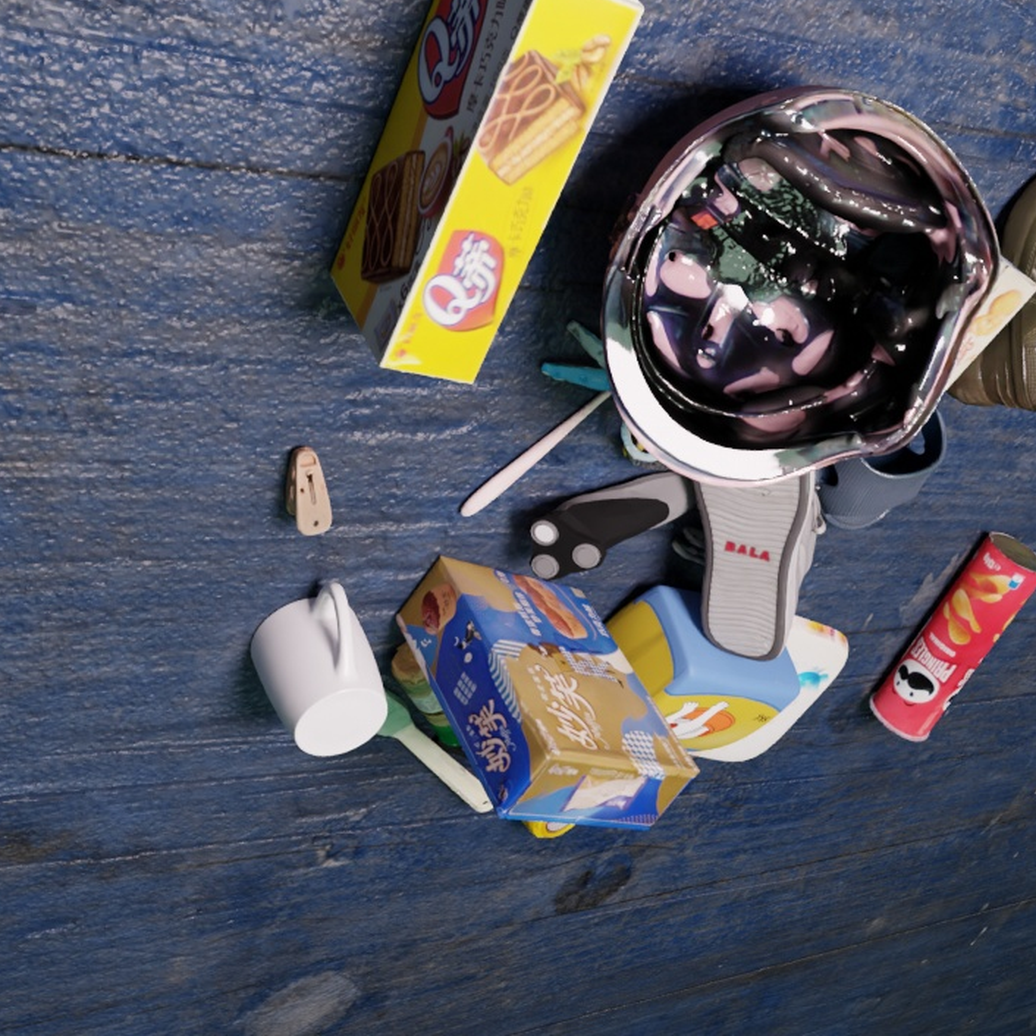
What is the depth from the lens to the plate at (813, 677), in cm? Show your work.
Edges: (833, 627), (727, 761)
Actual size across the view ≈ 16.8 cm
Size in the image = sqrt((833 - 727)^2 + (761 - 627)^2) = 171 px
Focal length ≈ 1350 px
Depth = focal length * actual size / size in the image = 1350 * 16.8 / 171 = 132.6 cm
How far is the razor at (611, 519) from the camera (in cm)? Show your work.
Edges: (531, 568), (682, 477)
Actual size across the view ≈ 13.6 cm
Size in the image = sqrt((682 - 531)^2 + (568 - 477)^2) = 176 px
Depth = focal length * actual size / size in the image = 1350 * 13.6 / 176 = 104.3 cm
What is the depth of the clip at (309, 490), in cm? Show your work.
Edges: (299, 446), (314, 535)
Actual size across the view ≈ 6.0 cm
Size in the image = sqrt((314 - 299)^2 + (535 - 446)^2) = 90 px
Depth = focal length * actual size / size in the image = 1350 * 6.0 / 90 = 90.0 cm
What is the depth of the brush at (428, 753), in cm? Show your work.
Edges: (386, 704), (491, 811)
Actual size across the view ≈ 12.6 cm
Size in the image = sqrt((491 - 386)^2 + (811 - 704)^2) = 150 px
Depth = focal length * actual size / size in the image = 1350 * 12.6 / 150 = 113.4 cm
